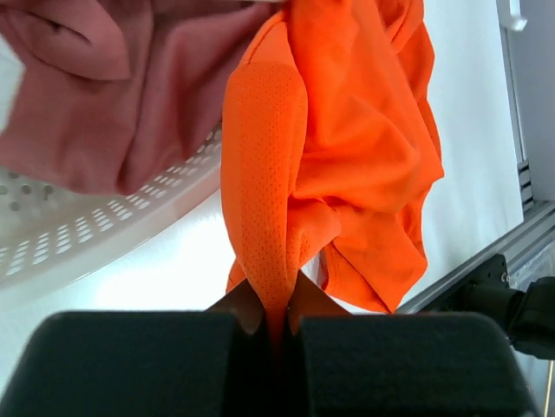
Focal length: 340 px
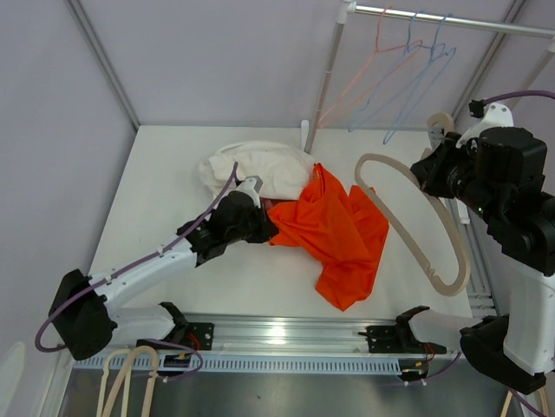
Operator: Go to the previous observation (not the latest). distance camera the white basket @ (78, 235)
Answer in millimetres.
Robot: 186 mm
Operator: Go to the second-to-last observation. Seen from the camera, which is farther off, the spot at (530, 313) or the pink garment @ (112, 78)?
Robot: the spot at (530, 313)
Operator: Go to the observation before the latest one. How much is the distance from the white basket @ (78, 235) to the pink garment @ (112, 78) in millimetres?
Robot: 88 mm
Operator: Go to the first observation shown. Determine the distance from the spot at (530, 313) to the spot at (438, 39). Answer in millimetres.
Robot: 351 mm
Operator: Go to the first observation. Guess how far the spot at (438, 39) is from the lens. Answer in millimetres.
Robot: 437 mm
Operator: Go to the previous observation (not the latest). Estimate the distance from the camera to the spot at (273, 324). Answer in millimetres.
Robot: 77 mm
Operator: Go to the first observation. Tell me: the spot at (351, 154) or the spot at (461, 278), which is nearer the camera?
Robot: the spot at (351, 154)
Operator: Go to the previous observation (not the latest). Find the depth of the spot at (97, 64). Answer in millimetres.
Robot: 174 mm
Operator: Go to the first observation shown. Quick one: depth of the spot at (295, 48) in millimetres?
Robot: 171 mm
